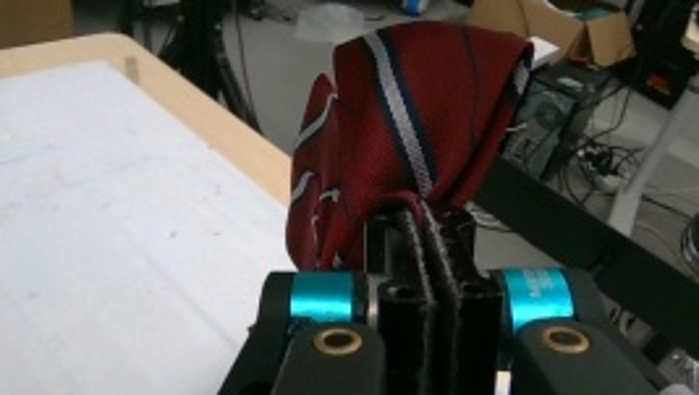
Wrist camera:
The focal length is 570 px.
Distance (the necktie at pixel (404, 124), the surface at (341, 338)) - 5.6 cm.
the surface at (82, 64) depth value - 60.4 cm.
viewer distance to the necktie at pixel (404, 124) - 11.5 cm.
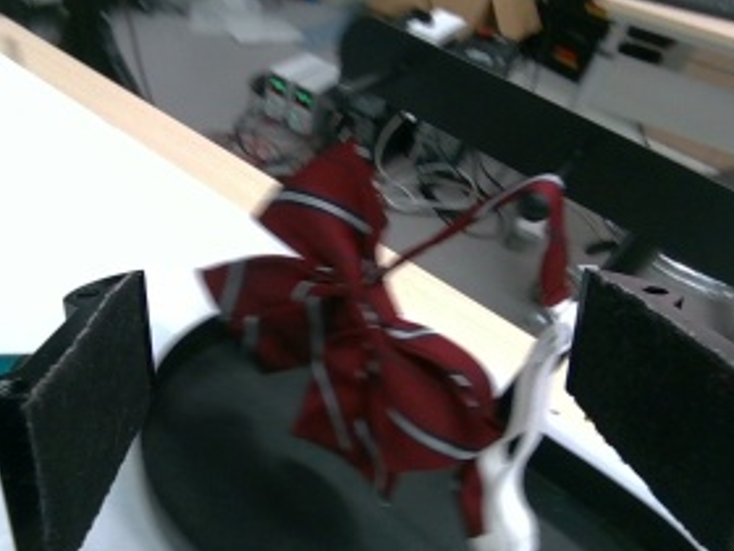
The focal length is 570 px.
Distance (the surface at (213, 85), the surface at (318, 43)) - 62.9 cm.
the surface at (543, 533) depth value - 29.0 cm.
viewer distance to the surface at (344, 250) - 23.1 cm.
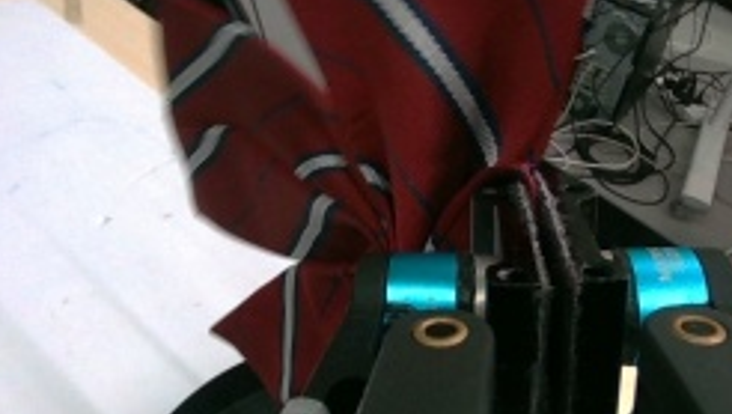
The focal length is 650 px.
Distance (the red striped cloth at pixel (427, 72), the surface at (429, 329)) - 5.3 cm.
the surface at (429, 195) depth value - 11.7 cm.
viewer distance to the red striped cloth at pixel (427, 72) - 10.9 cm.
